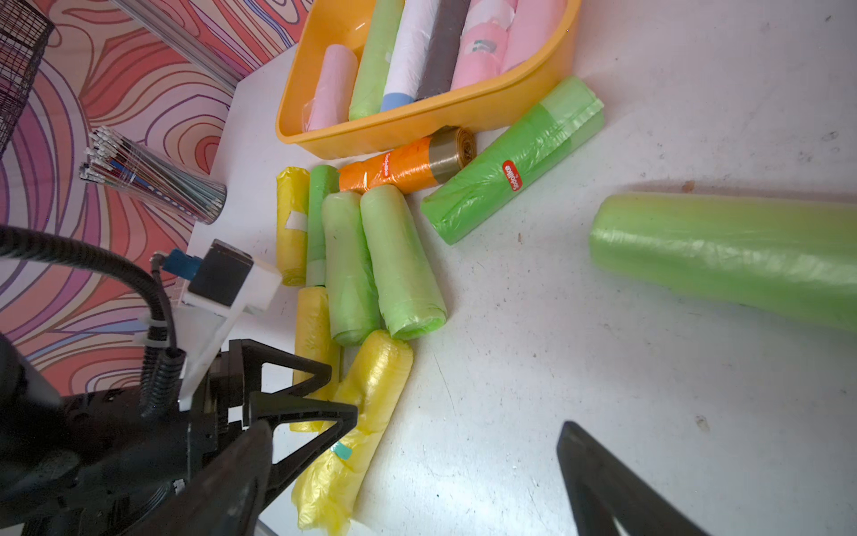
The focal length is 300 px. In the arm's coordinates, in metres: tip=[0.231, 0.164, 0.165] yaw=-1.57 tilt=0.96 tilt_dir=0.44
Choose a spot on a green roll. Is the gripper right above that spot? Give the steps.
Green roll: at (567, 118)
Going straight down, the gripper lands at: (527, 414)
Offset right in the picture: about 0.062 m
Offset up in the picture: about 0.187 m
Picture right, in the arm's axes = (cos(yaw), sin(yaw)) = (cos(-1.57), sin(-1.57)) = (0.001, -1.000)
Picture up, in the arm's axes = (-sin(yaw), cos(yaw)) = (1.000, 0.001)
Move = offset right * picture right + offset up * picture up = 0.062 * (0.001, -1.000) + 0.187 * (1.000, 0.001) = (0.187, -0.062) m
Goal = tip + move = (0.231, 0.164) + (0.187, -0.062) = (0.418, 0.102) m
Length of the move = sqrt(0.187^2 + (-0.062)^2) = 0.197 m
Lined up (within 0.02 m)? 0.197 >= 0.02, so no
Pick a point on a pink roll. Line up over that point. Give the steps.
Pink roll: at (334, 88)
Going straight down, the gripper lands at: (527, 414)
Offset right in the picture: about -0.190 m
Offset up in the picture: about 0.366 m
Picture right, in the arm's axes = (cos(yaw), sin(yaw)) = (cos(-1.57), sin(-1.57)) = (0.001, -1.000)
Picture up, in the arm's axes = (-sin(yaw), cos(yaw)) = (1.000, 0.001)
Move = offset right * picture right + offset up * picture up = -0.190 * (0.001, -1.000) + 0.366 * (1.000, 0.001) = (0.366, 0.190) m
Goal = tip + move = (0.231, 0.164) + (0.366, 0.190) = (0.597, 0.354) m
Length of the move = sqrt(0.366^2 + 0.190^2) = 0.412 m
Lined up before moving (within 0.02 m)? 0.412 >= 0.02, so no
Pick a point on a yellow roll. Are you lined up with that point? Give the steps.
Yellow roll: at (293, 181)
Going straight down, the gripper lands at: (527, 414)
Offset right in the picture: about -0.254 m
Offset up in the picture: about 0.253 m
Picture right, in the arm's axes = (cos(yaw), sin(yaw)) = (cos(-1.57), sin(-1.57)) = (0.001, -1.000)
Picture up, in the arm's axes = (-sin(yaw), cos(yaw)) = (1.000, 0.001)
Move = offset right * picture right + offset up * picture up = -0.254 * (0.001, -1.000) + 0.253 * (1.000, 0.001) = (0.253, 0.254) m
Goal = tip + move = (0.231, 0.164) + (0.253, 0.254) = (0.484, 0.418) m
Length of the move = sqrt(0.253^2 + 0.254^2) = 0.359 m
Lined up (within 0.02 m)? 0.359 >= 0.02, so no
